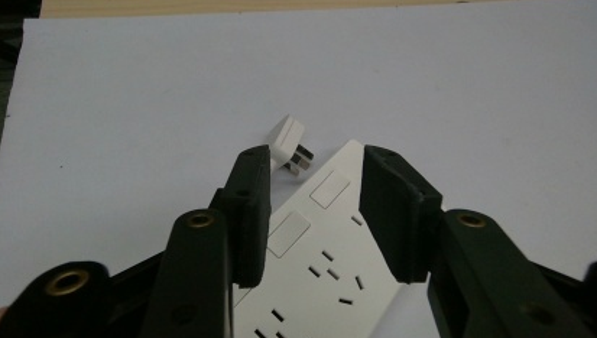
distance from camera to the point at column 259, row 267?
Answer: Estimated at 0.086 meters.
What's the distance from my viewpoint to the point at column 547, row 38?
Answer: I'd estimate 0.400 meters.
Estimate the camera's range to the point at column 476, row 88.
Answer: Depth: 0.325 meters.
